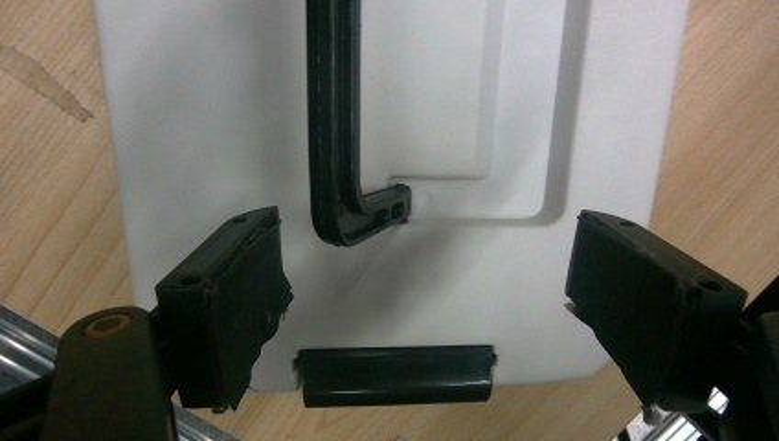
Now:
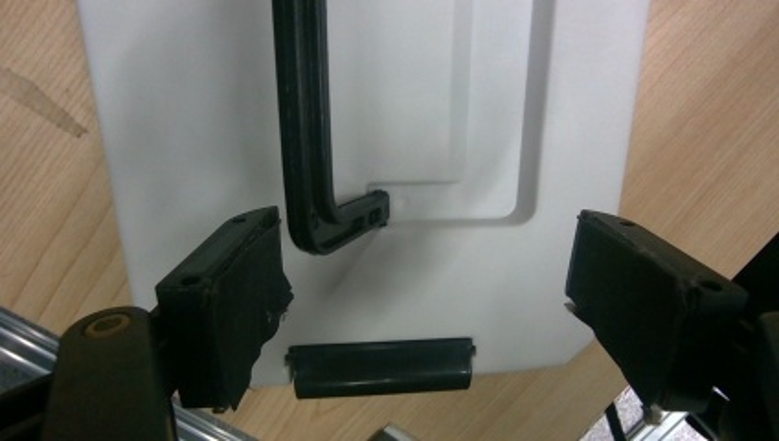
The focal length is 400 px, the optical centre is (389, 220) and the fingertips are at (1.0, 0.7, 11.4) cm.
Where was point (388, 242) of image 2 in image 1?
[408, 240]
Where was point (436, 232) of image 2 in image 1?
[459, 231]
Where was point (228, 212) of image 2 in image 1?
[235, 210]
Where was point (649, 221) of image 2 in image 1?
[677, 227]
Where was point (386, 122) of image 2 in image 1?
[411, 112]
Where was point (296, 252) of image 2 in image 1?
[316, 244]
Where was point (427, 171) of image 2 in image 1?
[452, 166]
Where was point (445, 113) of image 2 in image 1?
[474, 104]
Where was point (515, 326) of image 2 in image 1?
[539, 334]
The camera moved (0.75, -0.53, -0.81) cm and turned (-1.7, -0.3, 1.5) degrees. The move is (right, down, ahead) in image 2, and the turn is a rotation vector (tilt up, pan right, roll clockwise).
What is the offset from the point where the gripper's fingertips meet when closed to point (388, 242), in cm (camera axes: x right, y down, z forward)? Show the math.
Same point in image 1: (408, 240)
Lens distortion: small
With the camera's turn undone = (408, 240) rotated by (1.7, 0.3, -1.5) degrees = (410, 228)
Parallax in x = 410 - 388 = 22 px
Pixels from centre = 410 - 389 = 21 px
Depth = (focal length * move right - pixels from centre * move ahead) / parallax = (400 * 0.75 - 21 * (-0.81)) / 22 = (300 - (-17.01)) / 22 = 317.01 / 22 = 14.4 cm
Right of the camera = (x - centre x) * depth / focal length = (388 - 389) * 14.4 / 400 = 0.0 cm
Down from the camera = (y - centre y) * depth / focal length = (242 - 220) * 14.4 / 400 = 0.8 cm
From the fingertips = (right, down, depth) - fingertips = (0.0, 0.8, 14.4) - (1.0, 0.7, 11.4) = (-1.0, 0.1, 3.0) cm
Between the fingers? no
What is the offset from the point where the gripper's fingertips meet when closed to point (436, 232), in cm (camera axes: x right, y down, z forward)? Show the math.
Same point in image 1: (459, 231)
Lens distortion: small
With the camera's turn undone = (459, 231) rotated by (1.7, 0.3, -1.5) degrees = (461, 217)
Parallax in x = 461 - 436 = 25 px
Pixels from centre = 461 - 389 = 72 px
Depth = (focal length * move right - pixels from centre * move ahead) / parallax = (400 * 0.75 - 72 * (-0.81)) / 25 = (300 - (-58.32)) / 25 = 358.32 / 25 = 14.3 cm
Right of the camera = (x - centre x) * depth / focal length = (436 - 389) * 14.3 / 400 = 1.7 cm
Down from the camera = (y - centre y) * depth / focal length = (232 - 220) * 14.3 / 400 = 0.4 cm
From the fingertips = (right, down, depth) - fingertips = (1.7, 0.4, 14.3) - (1.0, 0.7, 11.4) = (0.7, -0.3, 2.9) cm
Between the fingers? no
